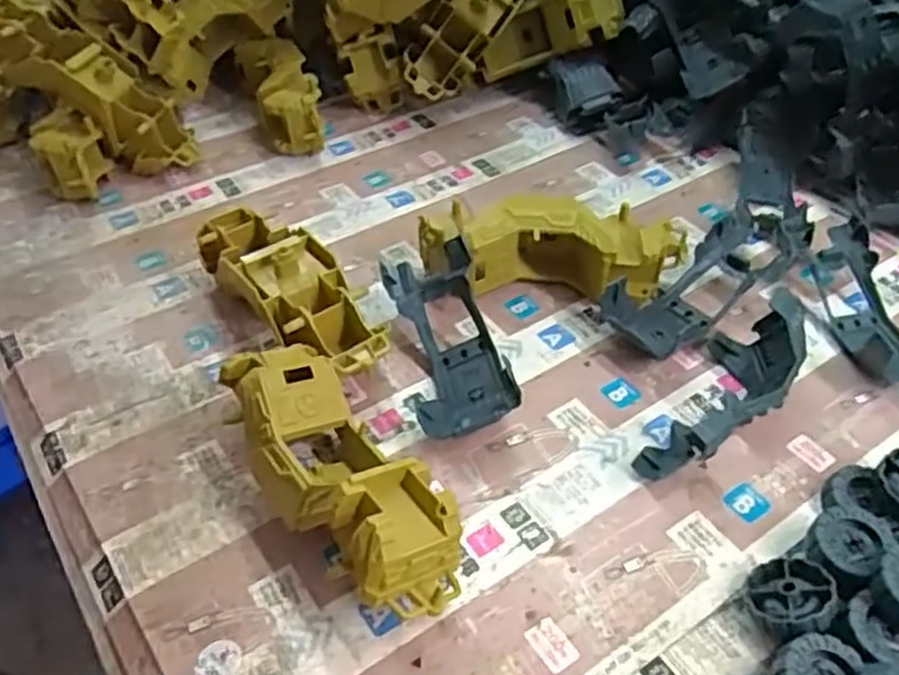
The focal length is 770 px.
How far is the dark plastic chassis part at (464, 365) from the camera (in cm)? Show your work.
Opposite edges: (407, 262), (463, 434)
Physical size ≈ 11.0 cm
Size in the image = sqrt((463 - 407)^2 + (434 - 262)^2) = 181 px
Depth = focal length * physical size / size in the image = 770 * 11.0 / 181 = 46.8 cm
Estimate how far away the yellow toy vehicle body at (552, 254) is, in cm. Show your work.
Opposite edges: (419, 239), (687, 254)
Physical size ≈ 18.1 cm
Size in the image = sqrt((687 - 419)^2 + (254 - 239)^2) = 268 px
Depth = focal length * physical size / size in the image = 770 * 18.1 / 268 = 52.0 cm
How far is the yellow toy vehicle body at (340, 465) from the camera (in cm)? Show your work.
Opposite edges: (230, 358), (452, 598)
Physical size ≈ 16.5 cm
Size in the image = sqrt((452 - 230)^2 + (598 - 358)^2) = 327 px
Depth = focal length * physical size / size in the image = 770 * 16.5 / 327 = 38.9 cm
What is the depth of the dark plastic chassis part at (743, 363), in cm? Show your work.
Opposite edges: (632, 461), (805, 330)
Physical size ≈ 12.2 cm
Size in the image = sqrt((805 - 632)^2 + (461 - 330)^2) = 217 px
Depth = focal length * physical size / size in the image = 770 * 12.2 / 217 = 43.3 cm
